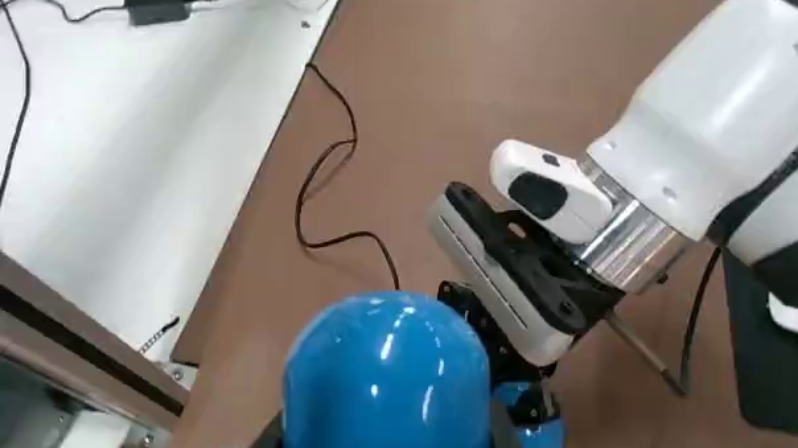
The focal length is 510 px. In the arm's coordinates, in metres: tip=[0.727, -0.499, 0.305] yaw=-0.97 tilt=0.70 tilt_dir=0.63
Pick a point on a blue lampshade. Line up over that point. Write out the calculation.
Blue lampshade: pixel (383, 427)
Going straight down, the gripper lands at: (398, 420)
Offset right in the picture ≈ 0.002 m
Offset up in the picture ≈ -0.015 m
Picture right, in the arm's axes = (cos(yaw), sin(yaw)) = (cos(-0.97), sin(-0.97)) = (0.565, -0.825)
Picture up, in the arm's axes = (-sin(yaw), cos(yaw)) = (0.825, 0.565)
Move = offset right × picture right + offset up × picture up = 0.002 × (0.565, -0.825) + (-0.015) × (0.825, 0.565) = (-0.011, -0.010) m
Goal = tip + move = (0.727, -0.499) + (-0.011, -0.010) = (0.716, -0.509) m
Distance to move = √((-0.011)² + (-0.010)²) = 0.015 m
Already lined up (within 0.02 m)? 0.015 < 0.02, so yes
